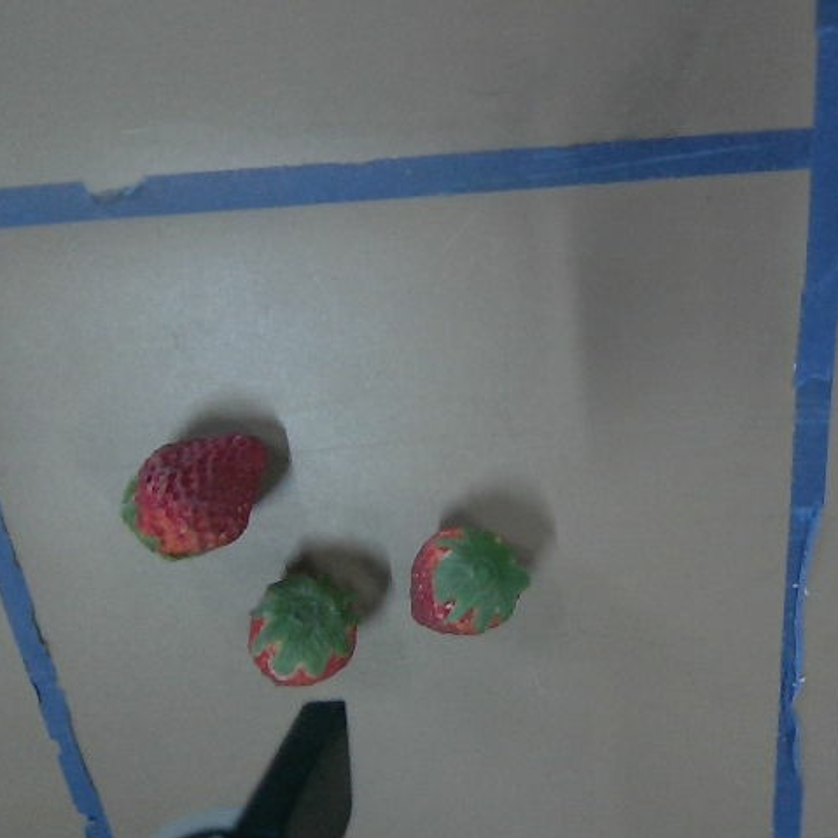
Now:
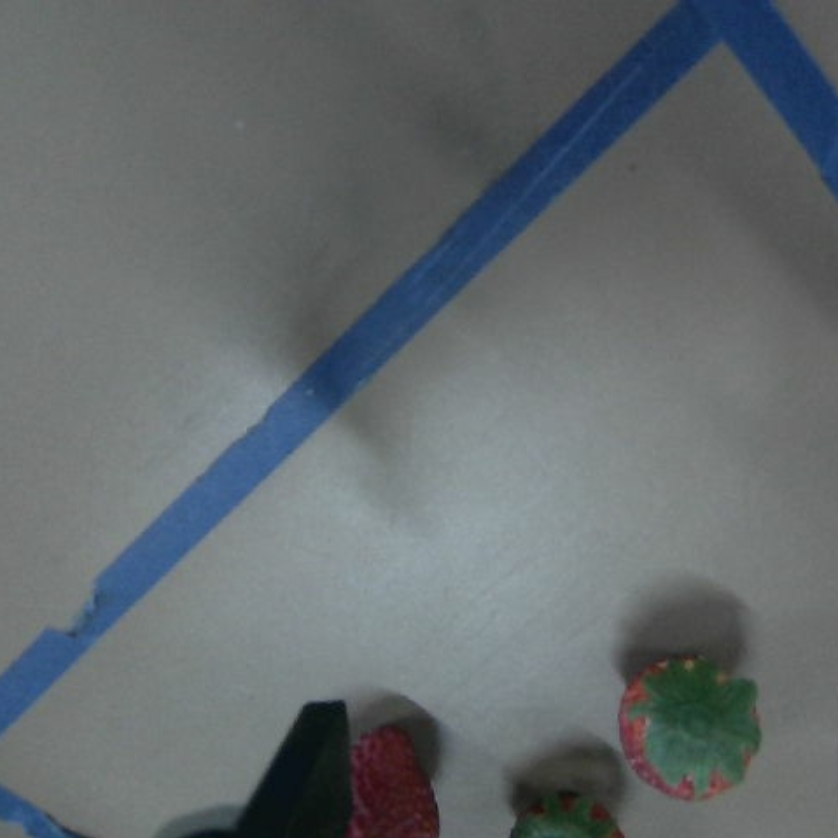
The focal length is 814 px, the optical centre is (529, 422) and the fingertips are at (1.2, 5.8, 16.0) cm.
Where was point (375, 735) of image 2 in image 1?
[247, 437]
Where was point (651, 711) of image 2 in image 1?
[457, 546]
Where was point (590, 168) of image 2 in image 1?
[685, 179]
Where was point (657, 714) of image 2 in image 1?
[460, 550]
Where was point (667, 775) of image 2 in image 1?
[438, 593]
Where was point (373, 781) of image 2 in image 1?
[228, 463]
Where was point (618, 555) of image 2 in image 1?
[504, 438]
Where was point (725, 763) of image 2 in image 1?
[481, 610]
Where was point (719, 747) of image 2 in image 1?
[487, 596]
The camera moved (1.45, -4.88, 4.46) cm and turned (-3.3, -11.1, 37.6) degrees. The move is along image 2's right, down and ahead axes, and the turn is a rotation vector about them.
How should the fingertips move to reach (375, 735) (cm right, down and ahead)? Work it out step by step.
Match in image 1: (247, 437)
Lens distortion: small
Without the rotation = (247, 437) rotated by (3.3, 11.1, -37.6) degrees = (454, 506)
Disparity in y = 506 - 735 = -229 px
Pixels from centre = 506 - 422 = 84 px
Depth = (focal length * move down - pixels from centre * move ahead) / disparity = (814 * (-4.88) - 84 * 4.46) / (-229) = (-3972.32 - 374.64) / (-229) = -4346.96 / (-229) = 19.0 cm
Right of the camera = (x - centre x) * depth / focal length = (375 - 529) * 19.0 / 814 = -3.6 cm
Down from the camera = (y - centre y) * depth / focal length = (735 - 422) * 19.0 / 814 = 7.3 cm
From the fingertips = (right, down, depth) - fingertips = (-3.6, 7.3, 19.0) - (1.2, 5.8, 16.0) = (-4.8, 1.5, 3.0) cm
Between the fingers? no
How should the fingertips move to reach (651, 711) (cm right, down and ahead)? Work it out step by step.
Match in image 1: (457, 546)
Lens distortion: small
Without the rotation = (457, 546) rotated by (3.3, 11.1, -37.6) degrees = (680, 471)
Disparity in y = 471 - 711 = -240 px
Pixels from centre = 471 - 422 = 49 px
Depth = (focal length * move down - pixels from centre * move ahead) / disparity = (814 * (-4.88) - 49 * 4.46) / (-240) = (-3972.32 - 218.54) / (-240) = -4190.86 / (-240) = 17.5 cm
Right of the camera = (x - centre x) * depth / focal length = (651 - 529) * 17.5 / 814 = 2.6 cm
Down from the camera = (y - centre y) * depth / focal length = (711 - 422) * 17.5 / 814 = 6.2 cm
From the fingertips = (right, down, depth) - fingertips = (2.6, 6.2, 17.5) - (1.2, 5.8, 16.0) = (1.4, 0.4, 1.5) cm
Between the fingers? maybe
